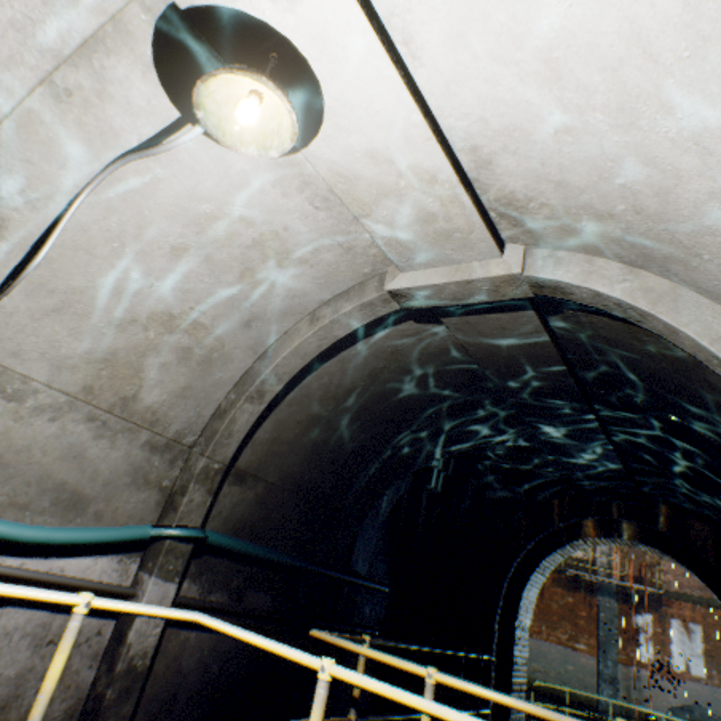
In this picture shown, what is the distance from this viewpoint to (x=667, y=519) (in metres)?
8.52

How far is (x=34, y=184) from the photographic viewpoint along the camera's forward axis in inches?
114

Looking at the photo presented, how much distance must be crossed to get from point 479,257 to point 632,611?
68.2 ft

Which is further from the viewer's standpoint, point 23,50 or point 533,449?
point 533,449

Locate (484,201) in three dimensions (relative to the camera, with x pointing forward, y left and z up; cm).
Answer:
(322, -79, 103)

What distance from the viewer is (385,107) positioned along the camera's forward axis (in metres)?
2.57

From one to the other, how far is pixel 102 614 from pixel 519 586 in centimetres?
740

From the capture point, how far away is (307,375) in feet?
16.2

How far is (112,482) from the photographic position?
392 cm

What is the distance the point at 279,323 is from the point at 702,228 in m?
3.08

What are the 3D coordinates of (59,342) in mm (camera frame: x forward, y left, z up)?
(3423, 2052, 137)

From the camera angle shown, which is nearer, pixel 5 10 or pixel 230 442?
pixel 5 10

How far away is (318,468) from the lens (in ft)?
18.6

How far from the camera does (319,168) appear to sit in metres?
3.09

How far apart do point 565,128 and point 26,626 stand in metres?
4.38

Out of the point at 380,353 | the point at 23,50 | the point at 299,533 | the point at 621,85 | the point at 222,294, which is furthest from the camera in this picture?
the point at 299,533

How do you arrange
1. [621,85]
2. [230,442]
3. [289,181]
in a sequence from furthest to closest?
[230,442], [289,181], [621,85]

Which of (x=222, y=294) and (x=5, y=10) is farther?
(x=222, y=294)

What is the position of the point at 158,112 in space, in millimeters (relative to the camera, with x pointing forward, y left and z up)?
(2826, 1195, 1467)

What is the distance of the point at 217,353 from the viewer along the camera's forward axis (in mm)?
4253

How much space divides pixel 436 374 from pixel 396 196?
8.99 ft

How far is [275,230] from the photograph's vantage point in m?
3.67

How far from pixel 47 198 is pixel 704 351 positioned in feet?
12.6
